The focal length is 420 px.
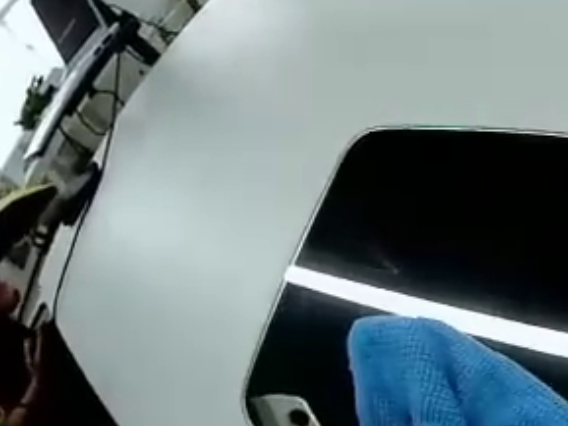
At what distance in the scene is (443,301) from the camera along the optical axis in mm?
139

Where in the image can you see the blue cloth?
[453, 395]

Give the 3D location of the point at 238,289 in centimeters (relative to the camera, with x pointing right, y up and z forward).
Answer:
(-2.6, -4.1, 22.6)

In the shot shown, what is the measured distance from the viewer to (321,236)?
0.648ft

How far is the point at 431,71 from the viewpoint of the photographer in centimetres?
21.7

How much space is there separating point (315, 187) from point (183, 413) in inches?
5.78

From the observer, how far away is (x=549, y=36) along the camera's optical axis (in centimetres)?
17.7

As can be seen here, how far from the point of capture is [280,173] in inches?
9.97

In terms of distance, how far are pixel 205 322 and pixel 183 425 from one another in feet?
0.20

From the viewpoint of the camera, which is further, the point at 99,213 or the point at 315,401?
the point at 99,213

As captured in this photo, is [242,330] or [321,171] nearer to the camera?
[242,330]

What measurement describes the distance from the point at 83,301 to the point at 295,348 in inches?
12.37

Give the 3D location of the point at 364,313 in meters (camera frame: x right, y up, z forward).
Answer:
(0.032, -0.040, 0.160)

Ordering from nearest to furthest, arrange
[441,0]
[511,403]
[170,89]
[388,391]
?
[511,403]
[388,391]
[441,0]
[170,89]

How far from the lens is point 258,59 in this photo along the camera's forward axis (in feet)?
1.25

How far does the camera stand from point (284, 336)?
0.18m

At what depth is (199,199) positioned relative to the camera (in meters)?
0.31

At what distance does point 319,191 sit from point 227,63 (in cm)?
27.7

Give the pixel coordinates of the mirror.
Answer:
[561, 297]
